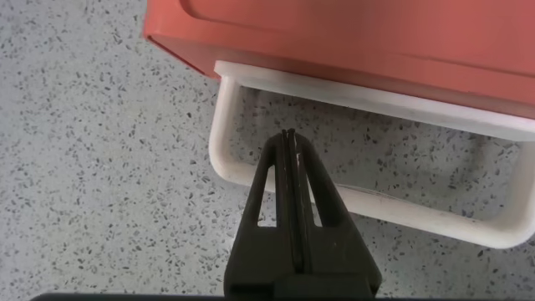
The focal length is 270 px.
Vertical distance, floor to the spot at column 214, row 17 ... 78mm.
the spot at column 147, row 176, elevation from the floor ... 0mm.
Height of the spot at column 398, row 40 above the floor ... 77mm.
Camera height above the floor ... 171mm.
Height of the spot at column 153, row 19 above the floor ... 79mm.
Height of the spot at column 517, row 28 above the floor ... 75mm.
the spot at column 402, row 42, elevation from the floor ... 77mm.
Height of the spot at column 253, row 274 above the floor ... 110mm.
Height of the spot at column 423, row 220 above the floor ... 46mm.
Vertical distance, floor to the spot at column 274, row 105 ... 0mm.
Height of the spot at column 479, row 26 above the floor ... 76mm.
